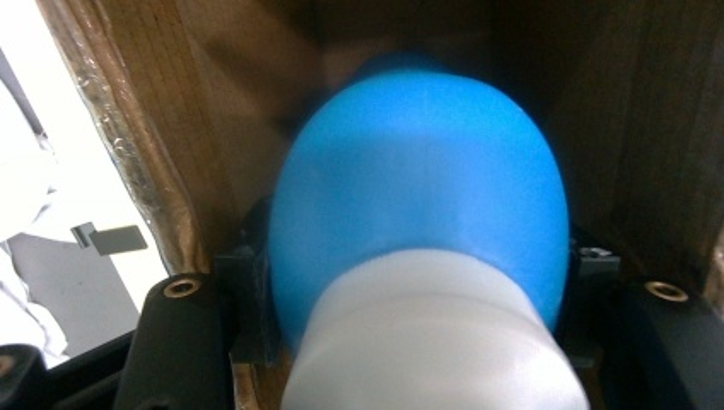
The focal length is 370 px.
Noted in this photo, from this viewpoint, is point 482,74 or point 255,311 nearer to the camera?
point 255,311

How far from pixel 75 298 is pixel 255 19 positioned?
144.8 centimetres

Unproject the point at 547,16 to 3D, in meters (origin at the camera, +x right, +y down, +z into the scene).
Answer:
(0.062, -0.063, 0.123)

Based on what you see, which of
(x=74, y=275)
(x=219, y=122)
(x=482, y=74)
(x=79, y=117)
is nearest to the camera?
(x=219, y=122)

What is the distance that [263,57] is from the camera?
0.390 feet

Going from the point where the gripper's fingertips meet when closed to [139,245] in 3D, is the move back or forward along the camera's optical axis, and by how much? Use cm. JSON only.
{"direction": "forward", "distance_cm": 17.7}

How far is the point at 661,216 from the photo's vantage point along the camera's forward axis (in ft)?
0.246

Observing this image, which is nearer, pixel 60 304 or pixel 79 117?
pixel 79 117

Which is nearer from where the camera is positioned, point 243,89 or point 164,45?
point 164,45

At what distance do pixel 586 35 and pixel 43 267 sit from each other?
1508mm

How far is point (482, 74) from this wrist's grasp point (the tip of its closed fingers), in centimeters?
12.7

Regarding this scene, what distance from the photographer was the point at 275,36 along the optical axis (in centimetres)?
13.3

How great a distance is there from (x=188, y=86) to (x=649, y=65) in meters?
0.093

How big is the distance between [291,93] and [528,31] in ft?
0.292

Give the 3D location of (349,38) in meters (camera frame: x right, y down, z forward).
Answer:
(-0.007, -0.089, 0.197)

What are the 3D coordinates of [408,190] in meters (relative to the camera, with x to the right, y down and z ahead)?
(0.009, -0.003, 0.069)

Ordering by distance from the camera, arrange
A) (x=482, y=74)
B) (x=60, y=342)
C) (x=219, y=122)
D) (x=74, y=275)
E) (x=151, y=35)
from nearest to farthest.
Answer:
(x=151, y=35)
(x=219, y=122)
(x=482, y=74)
(x=74, y=275)
(x=60, y=342)

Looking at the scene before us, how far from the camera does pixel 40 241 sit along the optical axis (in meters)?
1.105

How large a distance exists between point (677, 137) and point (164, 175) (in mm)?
93

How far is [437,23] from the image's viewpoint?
190 millimetres

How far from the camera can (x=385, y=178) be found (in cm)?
7.0

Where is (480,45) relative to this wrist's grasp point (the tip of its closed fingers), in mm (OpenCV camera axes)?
(52, -91, 79)

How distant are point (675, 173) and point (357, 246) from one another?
2.42 inches

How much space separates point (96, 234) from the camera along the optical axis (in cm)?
29.4

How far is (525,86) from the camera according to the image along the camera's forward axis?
0.142 meters

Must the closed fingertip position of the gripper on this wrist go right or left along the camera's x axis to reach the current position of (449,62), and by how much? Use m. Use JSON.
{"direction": "right", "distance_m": 0.037}

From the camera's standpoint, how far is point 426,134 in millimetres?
70
